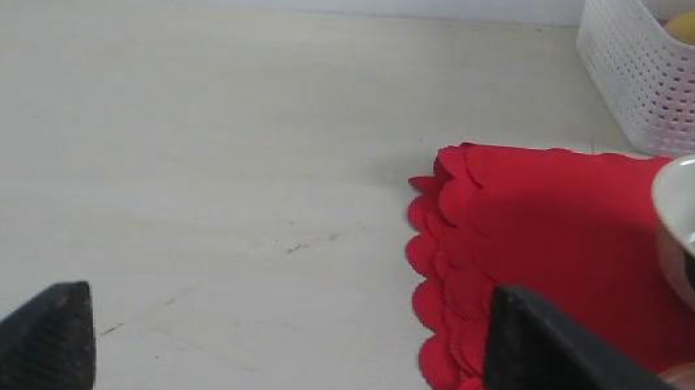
side offset from the jaws to the white perforated basket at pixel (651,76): right by 0.23 m
the bowl at pixel (682,181) sideways distance from gripper: right by 0.20 m
fingers to the red cloth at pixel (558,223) forward along the gripper's pointing direction: 0.23 m
L/R of the red cloth w.r.t. gripper: right
